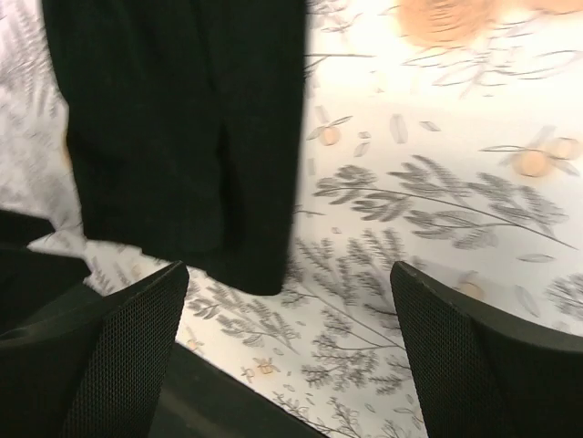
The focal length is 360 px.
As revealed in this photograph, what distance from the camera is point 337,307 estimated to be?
0.19 metres

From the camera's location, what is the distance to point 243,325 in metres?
0.23

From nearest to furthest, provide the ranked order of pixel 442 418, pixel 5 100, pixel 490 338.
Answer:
pixel 490 338 → pixel 442 418 → pixel 5 100

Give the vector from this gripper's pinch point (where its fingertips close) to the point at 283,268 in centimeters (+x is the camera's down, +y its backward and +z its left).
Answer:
(0.7, -5.8, 0.3)

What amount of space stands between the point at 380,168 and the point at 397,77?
0.135ft

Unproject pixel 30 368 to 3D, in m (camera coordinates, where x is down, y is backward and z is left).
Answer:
(0.025, -0.061, 0.045)

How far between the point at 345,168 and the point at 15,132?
0.34 metres

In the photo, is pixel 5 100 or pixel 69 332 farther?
pixel 5 100

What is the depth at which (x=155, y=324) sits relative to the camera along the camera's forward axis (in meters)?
0.11

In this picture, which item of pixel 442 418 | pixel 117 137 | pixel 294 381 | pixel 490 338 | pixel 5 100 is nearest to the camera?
pixel 490 338

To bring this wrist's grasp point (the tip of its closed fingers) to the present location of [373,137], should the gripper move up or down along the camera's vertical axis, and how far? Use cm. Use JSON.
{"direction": "up", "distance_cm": 6.0}

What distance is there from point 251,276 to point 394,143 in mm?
112

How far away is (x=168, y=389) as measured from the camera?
11.07 inches

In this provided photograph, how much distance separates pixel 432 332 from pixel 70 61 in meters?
0.30

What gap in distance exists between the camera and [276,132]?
19.2 cm

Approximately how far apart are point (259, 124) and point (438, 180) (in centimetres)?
9.8

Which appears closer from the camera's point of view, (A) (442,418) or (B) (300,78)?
(A) (442,418)

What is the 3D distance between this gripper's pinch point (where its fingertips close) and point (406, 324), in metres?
0.05

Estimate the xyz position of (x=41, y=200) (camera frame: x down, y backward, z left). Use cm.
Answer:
(-2.2, -33.4, 23.7)

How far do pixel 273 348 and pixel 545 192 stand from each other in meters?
0.16

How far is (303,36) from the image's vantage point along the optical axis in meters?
0.18

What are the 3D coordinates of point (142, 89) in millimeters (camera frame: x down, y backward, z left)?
(-88, -234, 98)

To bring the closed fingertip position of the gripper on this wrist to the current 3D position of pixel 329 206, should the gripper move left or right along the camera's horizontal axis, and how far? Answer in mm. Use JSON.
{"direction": "right", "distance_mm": 21}

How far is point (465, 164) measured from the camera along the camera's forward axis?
152mm

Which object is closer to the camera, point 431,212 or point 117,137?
point 431,212

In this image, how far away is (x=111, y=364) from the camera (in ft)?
0.29

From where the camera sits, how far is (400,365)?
18.0 cm
